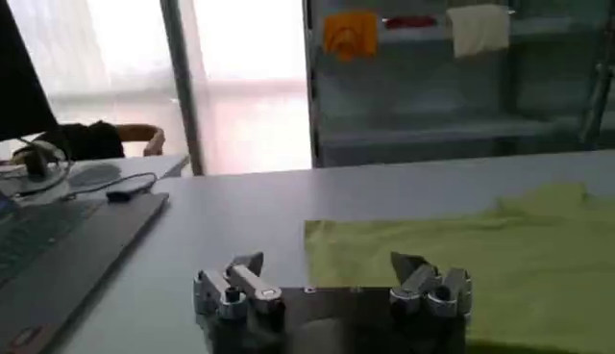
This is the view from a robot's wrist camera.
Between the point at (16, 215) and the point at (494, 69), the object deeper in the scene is the point at (494, 69).
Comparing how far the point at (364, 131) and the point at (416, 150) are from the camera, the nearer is the point at (364, 131).
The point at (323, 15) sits 1.42 m from the camera.
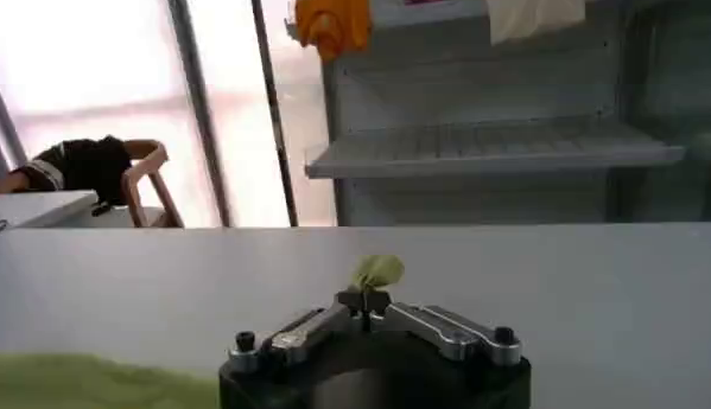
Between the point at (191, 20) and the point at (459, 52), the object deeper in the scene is the point at (191, 20).
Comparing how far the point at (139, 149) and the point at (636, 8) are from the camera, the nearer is the point at (636, 8).
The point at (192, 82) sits 1.75 m from the camera.
